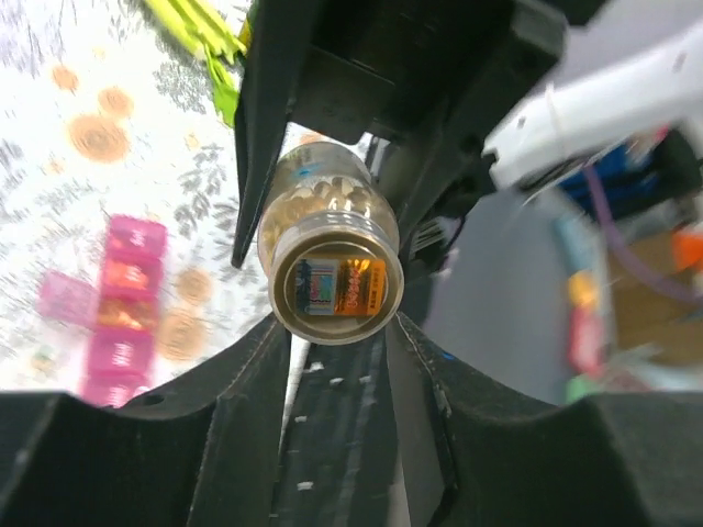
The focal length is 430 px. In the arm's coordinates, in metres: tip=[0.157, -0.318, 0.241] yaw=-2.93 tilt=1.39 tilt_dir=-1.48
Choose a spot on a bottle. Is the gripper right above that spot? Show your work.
Bottle: pixel (327, 230)
Going straight down, the gripper lands at: (338, 319)
Error right in the picture ~ -0.025 m
Error up in the picture ~ 0.011 m
Picture right, in the arm's axes = (cos(yaw), sin(yaw)) = (cos(-2.93), sin(-2.93)) = (-0.978, -0.210)
Picture up, in the arm's axes = (-sin(yaw), cos(yaw)) = (0.210, -0.978)
Move = error right * picture right + error up * picture up = -0.025 * (-0.978, -0.210) + 0.011 * (0.210, -0.978) = (0.027, -0.006) m
New position = tip + move = (0.157, -0.318) + (0.027, -0.006) = (0.184, -0.324) m
Length of the move = sqrt(0.027**2 + (-0.006)**2) = 0.028 m
Lined up (within 0.02 m)? 0.028 >= 0.02, so no
